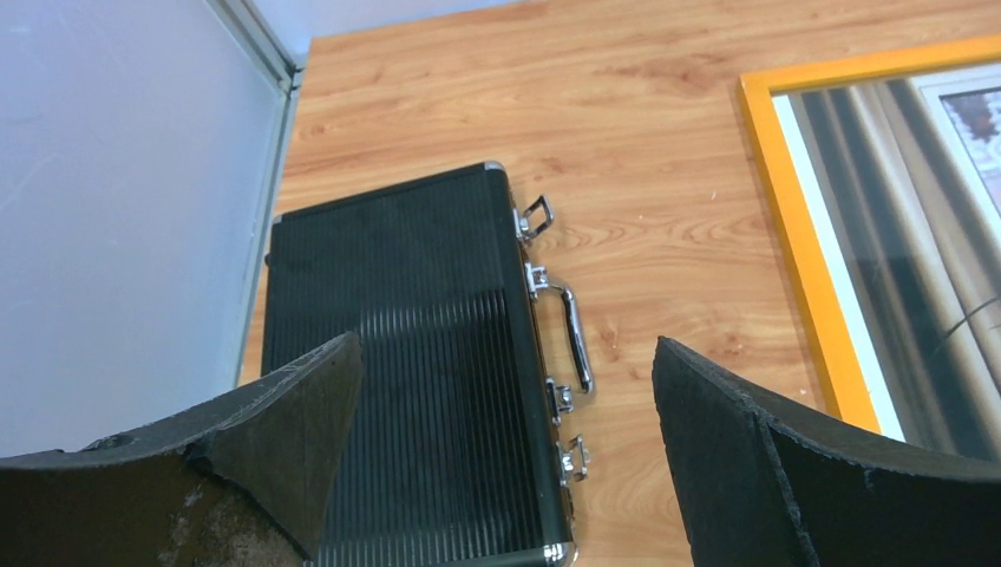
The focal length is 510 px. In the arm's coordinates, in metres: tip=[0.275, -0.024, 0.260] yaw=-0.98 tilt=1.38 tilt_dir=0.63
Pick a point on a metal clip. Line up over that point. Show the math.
Metal clip: at (571, 471)
Going straight down, the gripper lands at: (567, 459)
Error right in the image ~ 0.001 m
Error up in the image ~ -0.007 m
Image right, in the arm's axes = (cos(yaw), sin(yaw)) = (cos(-0.98), sin(-0.98)) = (0.557, -0.830)
Image up, in the arm's axes = (-sin(yaw), cos(yaw)) = (0.830, 0.557)
Move = error right * image right + error up * image up = 0.001 * (0.557, -0.830) + (-0.007) * (0.830, 0.557) = (-0.005, -0.005) m
Target = tip + move = (0.275, -0.024) + (-0.005, -0.005) = (0.270, -0.029) m
Length of the move = sqrt((-0.005)**2 + (-0.005)**2) = 0.007 m
Already lined up (within 0.02 m)? 0.007 < 0.02, so yes
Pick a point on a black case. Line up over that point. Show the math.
Black case: at (398, 260)
Going straight down, the gripper lands at: (567, 459)
Error right in the image ~ -0.120 m
Error up in the image ~ 0.146 m
Image right, in the arm's axes = (cos(yaw), sin(yaw)) = (cos(-0.98), sin(-0.98)) = (0.557, -0.830)
Image up, in the arm's axes = (-sin(yaw), cos(yaw)) = (0.830, 0.557)
Move = error right * image right + error up * image up = -0.120 * (0.557, -0.830) + 0.146 * (0.830, 0.557) = (0.054, 0.181) m
Target = tip + move = (0.275, -0.024) + (0.054, 0.181) = (0.329, 0.157) m
Length of the move = sqrt(0.054**2 + 0.181**2) = 0.189 m
Already lined up (within 0.02 m)? 0.189 >= 0.02, so no
